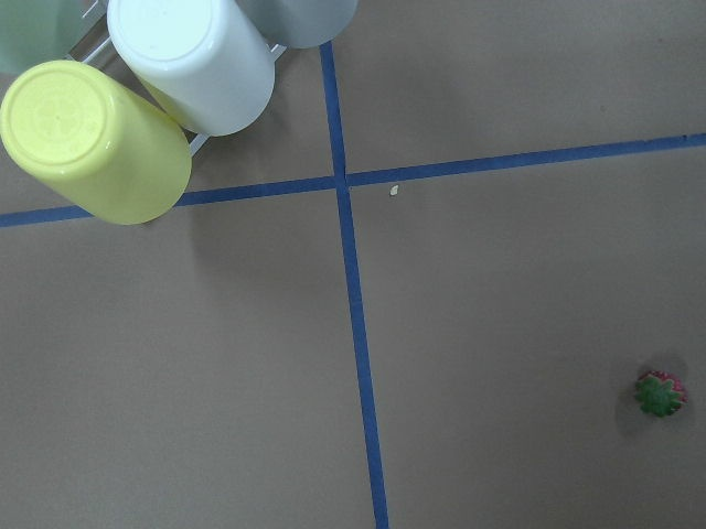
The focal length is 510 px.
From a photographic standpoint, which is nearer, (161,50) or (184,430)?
(161,50)

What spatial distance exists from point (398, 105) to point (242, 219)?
0.486 feet

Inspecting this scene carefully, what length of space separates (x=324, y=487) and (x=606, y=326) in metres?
0.240

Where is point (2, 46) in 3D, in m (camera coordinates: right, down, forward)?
(-0.201, -0.127, 0.292)

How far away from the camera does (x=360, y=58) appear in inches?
15.53

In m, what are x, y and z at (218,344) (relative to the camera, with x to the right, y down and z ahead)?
(-0.100, 0.057, 0.382)

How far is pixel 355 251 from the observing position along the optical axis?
0.387 metres

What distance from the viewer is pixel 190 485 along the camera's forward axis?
0.377 meters

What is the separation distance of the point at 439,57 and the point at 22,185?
33.3 centimetres

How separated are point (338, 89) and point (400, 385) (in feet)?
0.752

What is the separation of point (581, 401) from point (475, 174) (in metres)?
0.187

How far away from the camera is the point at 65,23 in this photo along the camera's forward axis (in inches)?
12.44

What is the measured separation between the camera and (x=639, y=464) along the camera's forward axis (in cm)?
37.7

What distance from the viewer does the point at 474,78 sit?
1.291ft

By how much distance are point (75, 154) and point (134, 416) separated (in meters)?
0.222

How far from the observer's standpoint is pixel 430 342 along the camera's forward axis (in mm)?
383

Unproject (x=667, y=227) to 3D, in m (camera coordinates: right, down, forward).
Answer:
(0.238, -0.030, 0.387)

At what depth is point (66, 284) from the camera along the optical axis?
385 mm

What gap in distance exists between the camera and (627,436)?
378 mm

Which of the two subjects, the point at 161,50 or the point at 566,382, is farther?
the point at 566,382
